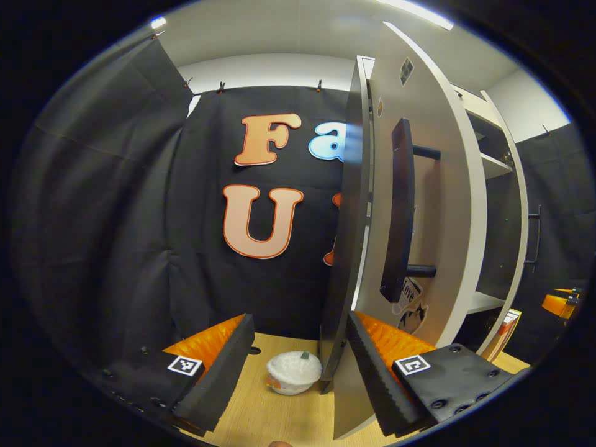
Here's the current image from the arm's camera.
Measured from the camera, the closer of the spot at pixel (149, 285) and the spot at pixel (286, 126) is the spot at pixel (149, 285).
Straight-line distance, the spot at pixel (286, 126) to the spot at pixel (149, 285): thirty-seven inches.
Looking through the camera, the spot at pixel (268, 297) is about twenty-nine inches away.
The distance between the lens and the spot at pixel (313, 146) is thirty inches.
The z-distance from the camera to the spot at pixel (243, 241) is twenty-nine inches.
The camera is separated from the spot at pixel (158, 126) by twenty-four inches.
